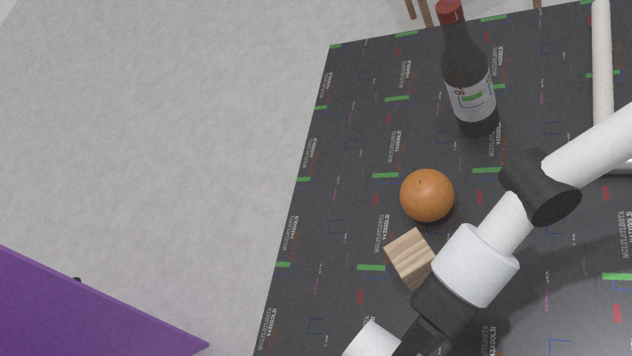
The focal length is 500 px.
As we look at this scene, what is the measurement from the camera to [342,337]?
2.226 ft

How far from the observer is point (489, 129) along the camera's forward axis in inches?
29.20

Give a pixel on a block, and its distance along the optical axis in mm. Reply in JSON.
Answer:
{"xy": [411, 258], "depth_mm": 640}

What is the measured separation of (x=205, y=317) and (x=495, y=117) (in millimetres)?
1421

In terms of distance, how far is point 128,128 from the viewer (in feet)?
8.790

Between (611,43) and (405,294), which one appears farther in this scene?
(611,43)

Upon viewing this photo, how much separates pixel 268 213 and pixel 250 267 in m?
0.224

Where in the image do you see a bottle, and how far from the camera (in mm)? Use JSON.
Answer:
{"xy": [466, 73], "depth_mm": 645}

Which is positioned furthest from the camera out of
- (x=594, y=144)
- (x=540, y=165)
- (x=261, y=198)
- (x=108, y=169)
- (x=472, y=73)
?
(x=108, y=169)

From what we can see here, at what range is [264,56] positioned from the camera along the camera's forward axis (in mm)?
2518

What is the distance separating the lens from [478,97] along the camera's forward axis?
68.3 centimetres

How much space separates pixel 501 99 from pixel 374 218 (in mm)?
269

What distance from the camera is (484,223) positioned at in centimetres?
49.4

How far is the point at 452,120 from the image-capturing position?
79.0 centimetres

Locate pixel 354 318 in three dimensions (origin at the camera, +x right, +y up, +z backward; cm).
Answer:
(5.2, -19.2, -68.5)

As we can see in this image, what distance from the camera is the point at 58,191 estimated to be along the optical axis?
2.642 meters

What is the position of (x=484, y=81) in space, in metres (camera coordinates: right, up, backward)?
(0.224, 0.128, -0.668)

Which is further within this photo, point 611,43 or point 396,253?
point 611,43

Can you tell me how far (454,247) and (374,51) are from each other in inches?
21.45
